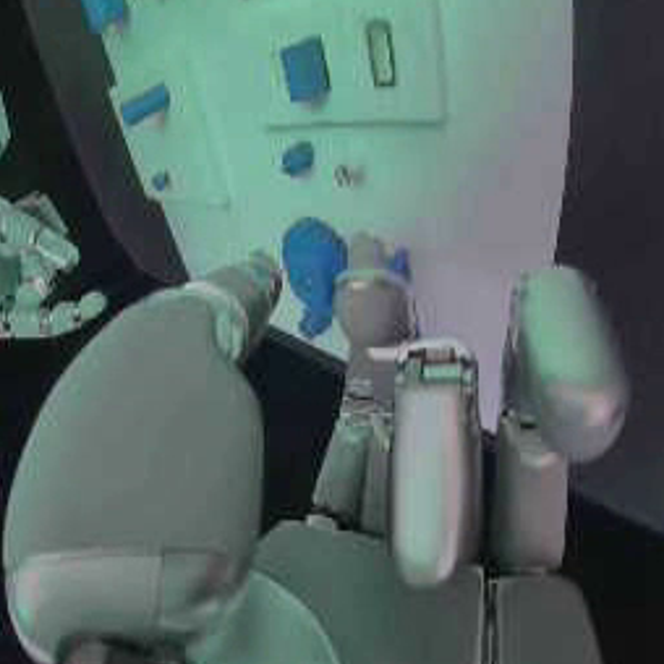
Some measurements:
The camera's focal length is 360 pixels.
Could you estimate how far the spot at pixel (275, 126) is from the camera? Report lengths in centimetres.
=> ~20.1 centimetres
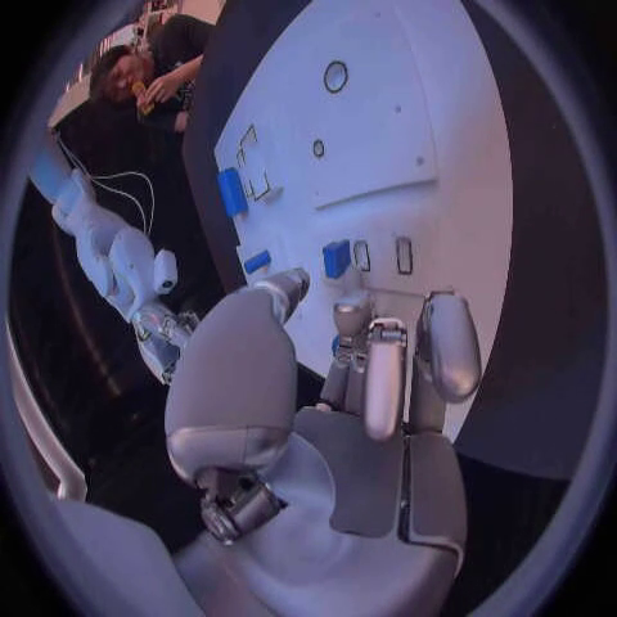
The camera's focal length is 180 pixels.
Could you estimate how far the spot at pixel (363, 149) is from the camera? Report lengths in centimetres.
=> ~9.9 centimetres
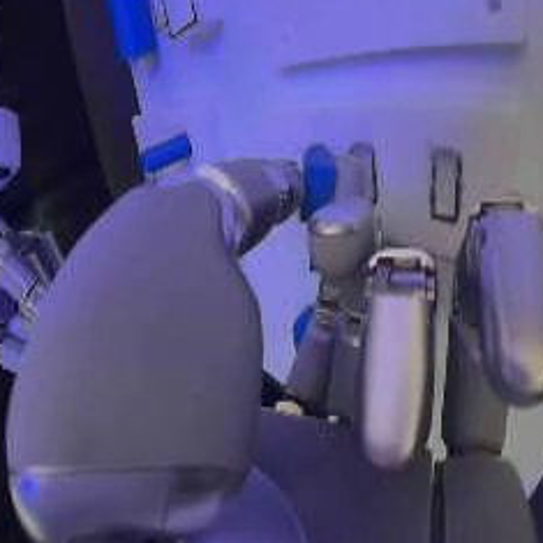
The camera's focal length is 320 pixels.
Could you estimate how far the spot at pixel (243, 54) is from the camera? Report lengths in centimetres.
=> ~14.5 centimetres
